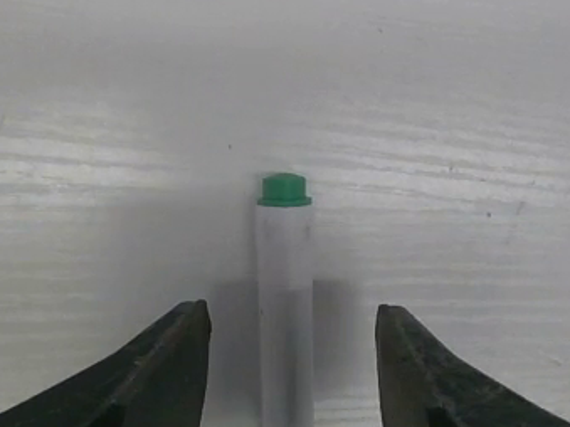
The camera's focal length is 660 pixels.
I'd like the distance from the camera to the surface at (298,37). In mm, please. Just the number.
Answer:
152
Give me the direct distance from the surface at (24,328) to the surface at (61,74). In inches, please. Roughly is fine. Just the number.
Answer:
2
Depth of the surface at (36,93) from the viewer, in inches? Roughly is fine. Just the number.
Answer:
6
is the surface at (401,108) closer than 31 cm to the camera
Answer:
yep
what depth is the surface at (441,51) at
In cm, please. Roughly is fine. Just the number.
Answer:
16
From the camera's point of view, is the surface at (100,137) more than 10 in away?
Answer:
nope
